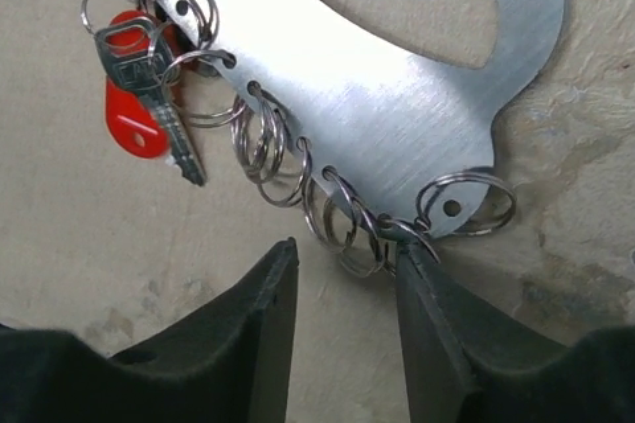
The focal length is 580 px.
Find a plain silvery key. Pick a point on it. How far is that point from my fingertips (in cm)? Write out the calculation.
Where the fingertips would meet: at (347, 248), depth ≈ 14.8 cm
Plain silvery key: at (135, 66), depth ≈ 16.1 cm
Forward = object depth - fingertip depth = 16.1 - 14.8 = 1.3 cm
Right of the fingertips ≈ -6.0 cm
Down from the fingertips ≈ -4.9 cm
Total distance = √(forward² + right² + down²) = √(1.3² + (-6.0)² + (-4.9)²) = 7.9 cm
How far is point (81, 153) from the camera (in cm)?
19.6
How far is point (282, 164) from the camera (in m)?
0.162
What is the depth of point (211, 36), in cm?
15.6
